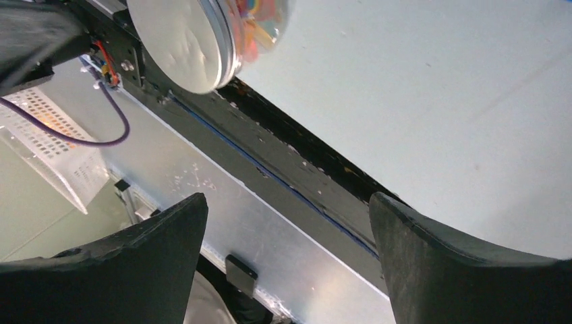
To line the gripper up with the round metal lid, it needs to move 6cm left.
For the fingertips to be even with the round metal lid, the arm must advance 9cm.
